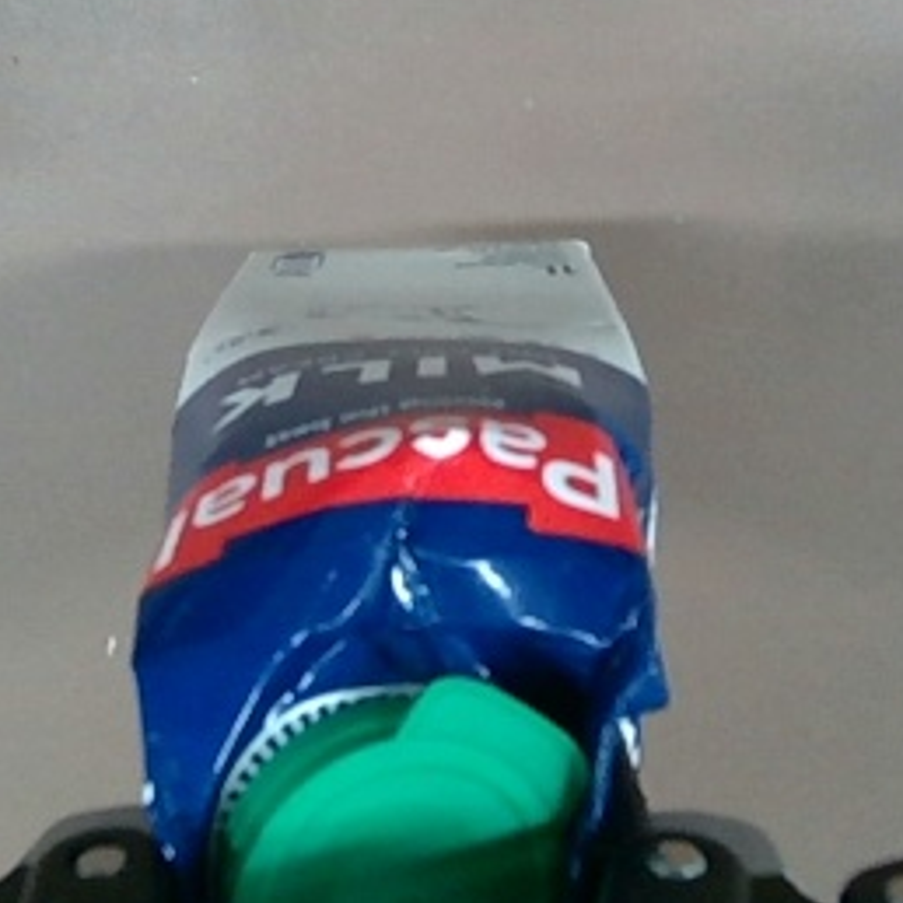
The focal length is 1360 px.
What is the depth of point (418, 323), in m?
0.182
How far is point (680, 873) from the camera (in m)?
0.116
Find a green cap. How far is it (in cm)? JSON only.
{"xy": [397, 855], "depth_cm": 11.4}
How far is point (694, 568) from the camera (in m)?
0.408
